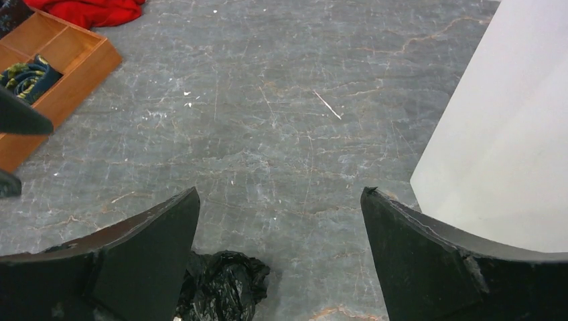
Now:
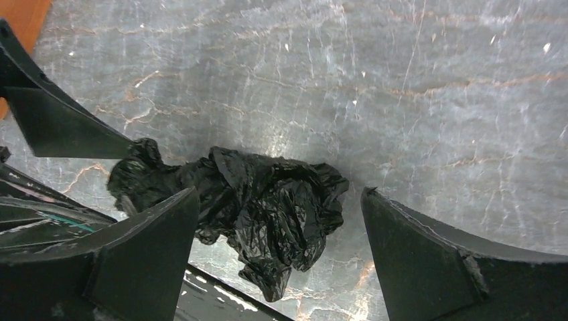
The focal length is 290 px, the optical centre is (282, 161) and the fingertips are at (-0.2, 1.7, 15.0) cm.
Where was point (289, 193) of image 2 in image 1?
[232, 271]
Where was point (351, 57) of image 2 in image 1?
[273, 191]
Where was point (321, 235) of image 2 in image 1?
[252, 302]
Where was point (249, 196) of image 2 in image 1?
[203, 281]
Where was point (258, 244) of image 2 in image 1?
[209, 311]
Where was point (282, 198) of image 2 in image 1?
[227, 275]
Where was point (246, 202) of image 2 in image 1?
[201, 285]
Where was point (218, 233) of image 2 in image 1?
[179, 309]
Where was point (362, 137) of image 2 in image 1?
[280, 241]
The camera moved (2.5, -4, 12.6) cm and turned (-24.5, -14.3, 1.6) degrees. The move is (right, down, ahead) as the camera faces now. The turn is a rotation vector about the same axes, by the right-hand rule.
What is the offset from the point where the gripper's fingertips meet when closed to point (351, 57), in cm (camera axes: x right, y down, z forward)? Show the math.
Match in image 1: (273, 191)
Lens distortion: small
Without the rotation = (273, 191) rotated by (24.5, 14.3, -1.6) degrees = (348, 61)
Disparity in y = 61 - 57 = 4 px, too small to triangulate
Estimated depth ≈ 24.0 cm
Right of the camera = (x - centre x) · depth / focal length = (351 - 282) · 24.0 / 290 = 5.7 cm
Down from the camera = (y - centre y) · depth / focal length = (57 - 161) · 24.0 / 290 = -8.6 cm
From the fingertips = (right, down, depth) - fingertips = (5.7, -8.6, 24.0) - (-0.2, 1.7, 15.0) = (5.9, -10.3, 9.0) cm
Between the fingers? no
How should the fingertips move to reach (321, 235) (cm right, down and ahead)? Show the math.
Match in image 1: (252, 302)
Lens distortion: small
Without the rotation = (252, 302) rotated by (24.5, 14.3, -1.6) degrees = (327, 168)
Disparity in y = 168 - 235 = -67 px
Pixels from centre = 168 - 161 = 7 px
Depth = (focal length · move down - pixels from centre · move ahead) / disparity = (290 · (-4) - 7 · 12.6) / (-67) = (-1160 - 88.2) / (-67) = -1248.2 / (-67) = 18.6 cm
Right of the camera = (x - centre x) · depth / focal length = (321 - 282) · 18.6 / 290 = 2.5 cm
Down from the camera = (y - centre y) · depth / focal length = (235 - 161) · 18.6 / 290 = 4.7 cm
From the fingertips = (right, down, depth) - fingertips = (2.5, 4.7, 18.6) - (-0.2, 1.7, 15.0) = (2.7, 3.0, 3.6) cm
Between the fingers? no
